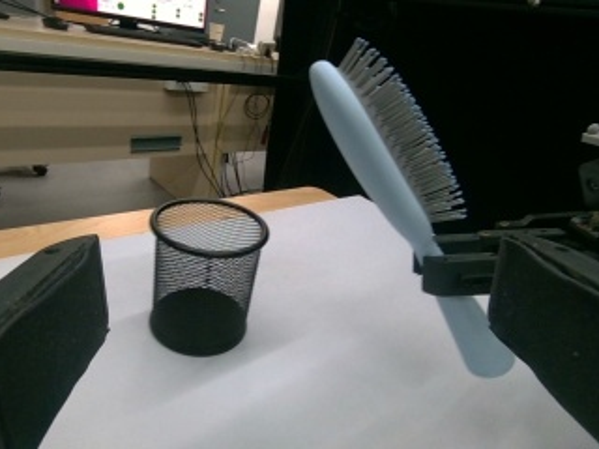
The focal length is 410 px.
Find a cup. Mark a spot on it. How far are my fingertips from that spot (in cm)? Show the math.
Where the fingertips would meet: at (290, 251), depth: about 11.4 cm
Cup: at (212, 232), depth: about 34.3 cm
Ahead = object depth - fingertip depth = 34.3 - 11.4 = 22.9 cm
Right of the fingertips: about -4.6 cm
Down from the fingertips: about 0.0 cm
Straight-line distance = sqrt(ahead^2 + right^2 + down^2) = sqrt(22.9^2 + (-4.6)^2 + 0.0^2) = 23.4 cm
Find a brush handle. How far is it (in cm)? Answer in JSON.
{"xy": [487, 356], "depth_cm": 24.8}
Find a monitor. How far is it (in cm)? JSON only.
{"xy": [186, 21], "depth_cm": 173.3}
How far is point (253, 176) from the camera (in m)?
2.109
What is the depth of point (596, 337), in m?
0.066
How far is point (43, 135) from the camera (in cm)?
133.9
